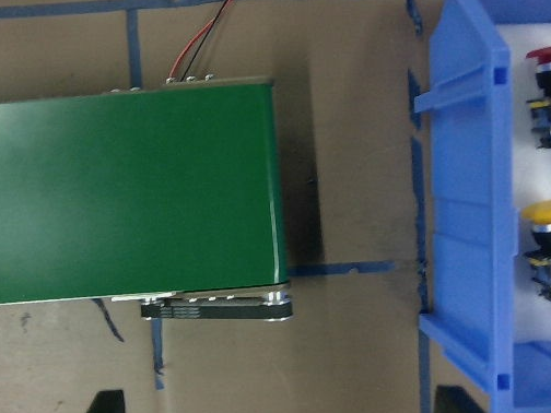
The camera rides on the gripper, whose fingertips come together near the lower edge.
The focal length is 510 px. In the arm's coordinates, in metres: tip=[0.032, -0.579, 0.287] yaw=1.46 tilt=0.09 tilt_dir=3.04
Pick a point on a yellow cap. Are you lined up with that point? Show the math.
Yellow cap: pixel (549, 211)
Going straight down, the gripper lands at: (257, 287)
Error right in the image: about 0.225 m
Error up in the image: about 0.052 m
Image right, in the arm's axes = (cos(yaw), sin(yaw)) = (cos(1.46), sin(1.46)) = (0.111, 0.994)
Image up, in the arm's axes = (-sin(yaw), cos(yaw)) = (-0.994, 0.111)
Move = error right * image right + error up * image up = 0.225 * (0.111, 0.994) + 0.052 * (-0.994, 0.111) = (-0.027, 0.229) m
New position = tip + move = (0.032, -0.579) + (-0.027, 0.229) = (0.005, -0.350) m
Distance to move = sqrt((-0.027)^2 + 0.229^2) = 0.231 m
Lined up (within 0.02 m)? 0.231 >= 0.02, so no
